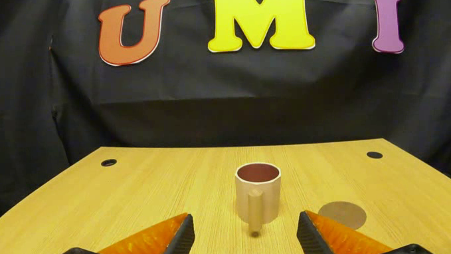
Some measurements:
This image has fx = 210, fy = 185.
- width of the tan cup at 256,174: 6.6 cm
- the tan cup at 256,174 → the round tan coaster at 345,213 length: 18.0 cm
